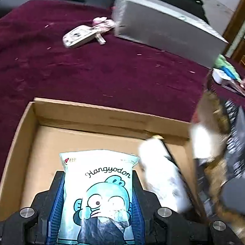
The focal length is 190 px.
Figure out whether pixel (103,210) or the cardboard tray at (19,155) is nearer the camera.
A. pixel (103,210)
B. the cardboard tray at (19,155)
A
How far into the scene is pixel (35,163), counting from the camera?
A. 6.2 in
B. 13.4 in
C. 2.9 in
A
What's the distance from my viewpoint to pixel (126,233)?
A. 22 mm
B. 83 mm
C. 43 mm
B
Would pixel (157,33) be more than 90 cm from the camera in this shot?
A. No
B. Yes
A
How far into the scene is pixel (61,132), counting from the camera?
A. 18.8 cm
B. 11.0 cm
A
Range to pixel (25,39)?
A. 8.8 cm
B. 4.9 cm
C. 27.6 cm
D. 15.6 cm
C
